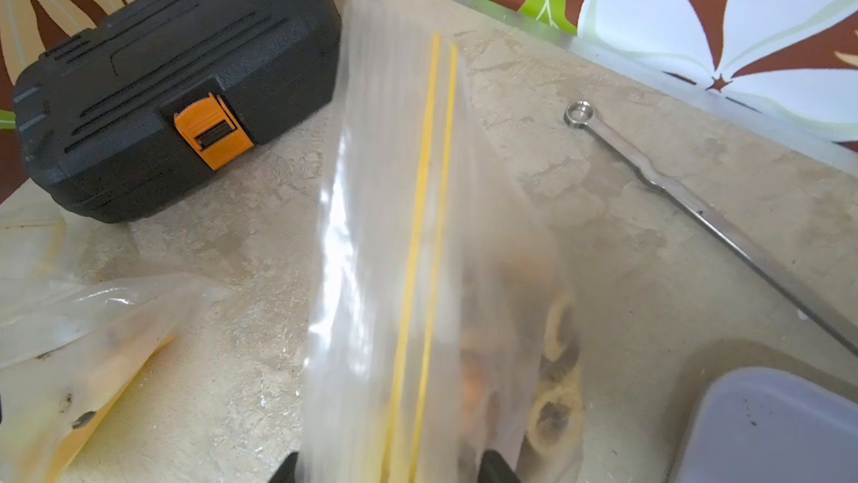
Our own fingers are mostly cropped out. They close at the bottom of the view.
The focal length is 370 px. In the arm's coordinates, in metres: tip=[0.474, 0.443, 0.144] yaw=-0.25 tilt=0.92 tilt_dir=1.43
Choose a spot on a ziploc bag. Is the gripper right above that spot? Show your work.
Ziploc bag: pixel (54, 365)
Going straight down, the gripper lands at: (424, 461)
Offset right in the image ≈ -0.183 m
Offset up in the image ≈ 0.040 m
Image right, in the arm's axes = (cos(yaw), sin(yaw)) = (cos(-0.25), sin(-0.25)) = (0.969, -0.247)
Image up, in the arm's axes = (-sin(yaw), cos(yaw)) = (0.247, 0.969)
Move = offset right * image right + offset up * image up = -0.183 * (0.969, -0.247) + 0.040 * (0.247, 0.969) = (-0.167, 0.084) m
Target = tip + move = (0.474, 0.443) + (-0.167, 0.084) = (0.307, 0.527) m
Length of the move = sqrt((-0.167)^2 + 0.084^2) = 0.187 m
Lined up (within 0.02 m)? 0.187 >= 0.02, so no
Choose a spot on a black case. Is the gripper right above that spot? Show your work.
Black case: pixel (237, 30)
Going straight down, the gripper lands at: (424, 461)
Offset right in the image ≈ -0.119 m
Offset up in the image ≈ 0.253 m
Image right, in the arm's axes = (cos(yaw), sin(yaw)) = (cos(-0.25), sin(-0.25)) = (0.969, -0.247)
Image up, in the arm's axes = (-sin(yaw), cos(yaw)) = (0.247, 0.969)
Move = offset right * image right + offset up * image up = -0.119 * (0.969, -0.247) + 0.253 * (0.247, 0.969) = (-0.053, 0.275) m
Target = tip + move = (0.474, 0.443) + (-0.053, 0.275) = (0.421, 0.718) m
Length of the move = sqrt((-0.053)^2 + 0.275^2) = 0.280 m
Lined up (within 0.02 m)? 0.280 >= 0.02, so no
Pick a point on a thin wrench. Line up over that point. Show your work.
Thin wrench: pixel (581, 117)
Going straight down, the gripper lands at: (424, 461)
Offset right in the image ≈ 0.122 m
Offset up in the image ≈ 0.211 m
Image right, in the arm's axes = (cos(yaw), sin(yaw)) = (cos(-0.25), sin(-0.25)) = (0.969, -0.247)
Image up, in the arm's axes = (-sin(yaw), cos(yaw)) = (0.247, 0.969)
Move = offset right * image right + offset up * image up = 0.122 * (0.969, -0.247) + 0.211 * (0.247, 0.969) = (0.170, 0.174) m
Target = tip + move = (0.474, 0.443) + (0.170, 0.174) = (0.644, 0.617) m
Length of the move = sqrt(0.170^2 + 0.174^2) = 0.243 m
Lined up already (within 0.02 m)? 0.243 >= 0.02, so no
